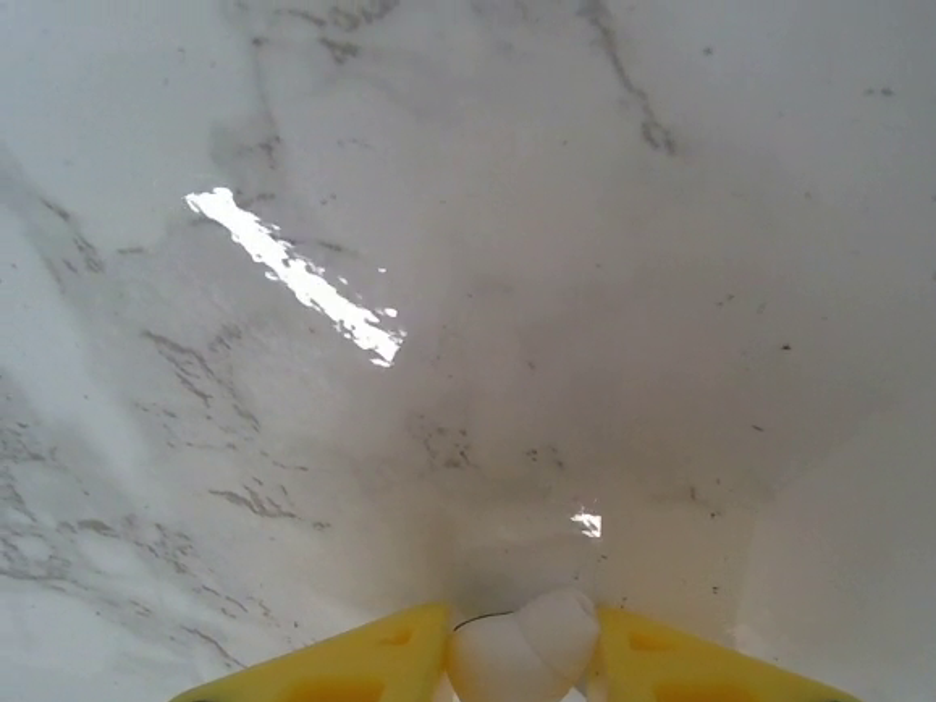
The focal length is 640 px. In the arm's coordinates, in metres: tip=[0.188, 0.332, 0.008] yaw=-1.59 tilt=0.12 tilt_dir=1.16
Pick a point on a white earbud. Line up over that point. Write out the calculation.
White earbud: at (524, 655)
Spot straight below the gripper: (520, 635)
Gap right in the picture ≈ 0.001 m
Gap up in the picture ≈ 0.004 m
Picture right, in the arm's axes = (cos(yaw), sin(yaw)) = (cos(-1.59), sin(-1.59)) = (-0.019, -1.000)
Picture up, in the arm's axes = (-sin(yaw), cos(yaw)) = (1.000, -0.019)
Move = gap right × picture right + gap up × picture up = 0.001 × (-0.019, -1.000) + 0.004 × (1.000, -0.019) = (0.004, -0.001) m
New position = tip + move = (0.188, 0.332) + (0.004, -0.001) = (0.192, 0.331) m
Length of the move = √(0.004² + (-0.001)²) = 0.004 m
Lined up already (within 0.02 m)? 0.004 < 0.02, so yes
